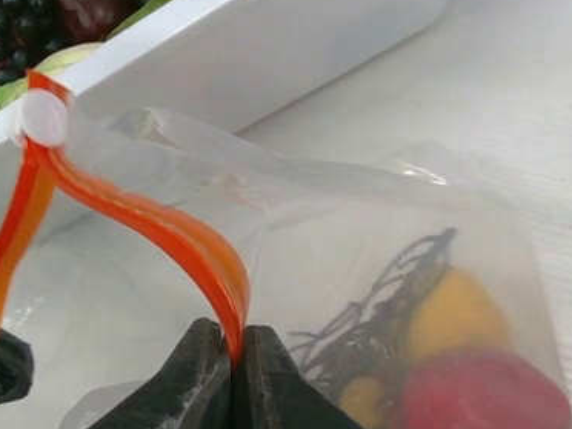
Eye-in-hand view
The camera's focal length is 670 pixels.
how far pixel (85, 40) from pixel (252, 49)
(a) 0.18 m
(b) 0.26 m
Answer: (a) 0.18 m
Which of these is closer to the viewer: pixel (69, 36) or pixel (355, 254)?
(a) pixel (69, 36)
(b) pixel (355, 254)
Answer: (b) pixel (355, 254)
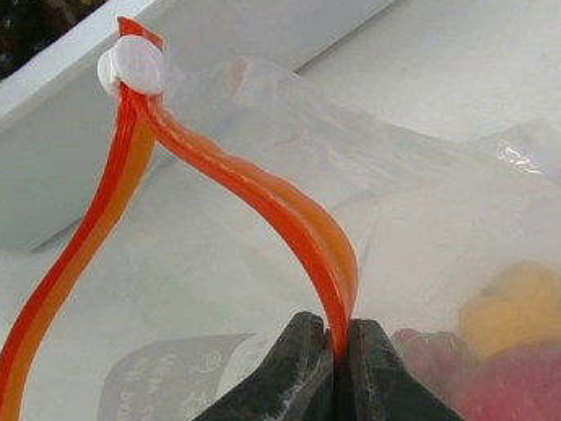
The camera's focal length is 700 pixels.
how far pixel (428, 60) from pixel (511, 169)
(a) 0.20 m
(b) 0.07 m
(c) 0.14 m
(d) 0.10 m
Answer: (d) 0.10 m
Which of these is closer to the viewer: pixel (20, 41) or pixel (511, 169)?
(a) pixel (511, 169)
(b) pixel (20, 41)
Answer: (a) pixel (511, 169)
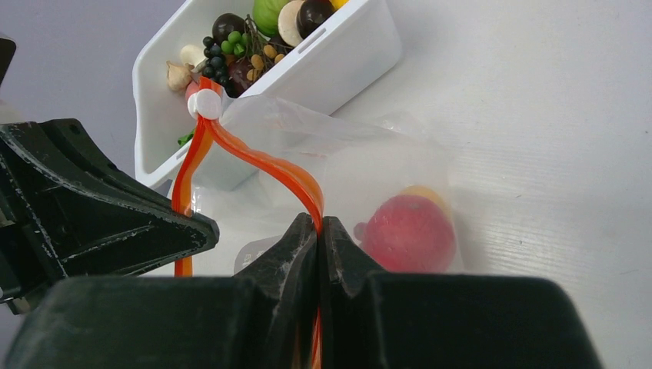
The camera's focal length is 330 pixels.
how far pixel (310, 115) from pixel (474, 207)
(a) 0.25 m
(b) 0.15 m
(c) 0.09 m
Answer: (a) 0.25 m
